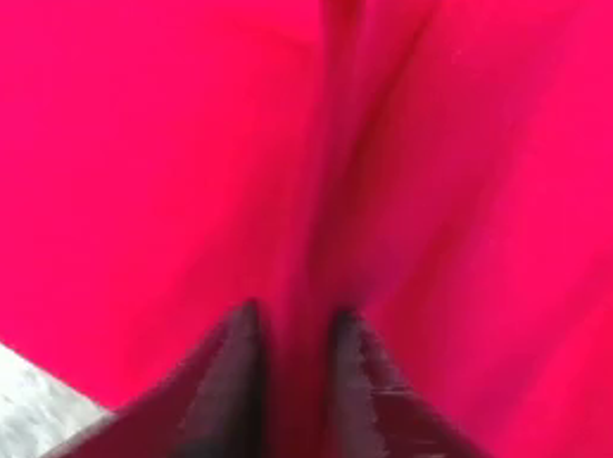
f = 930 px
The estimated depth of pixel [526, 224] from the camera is 19 cm.
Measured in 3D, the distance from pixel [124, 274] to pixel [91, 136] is 3 cm.
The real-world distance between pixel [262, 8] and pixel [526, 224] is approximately 7 cm.
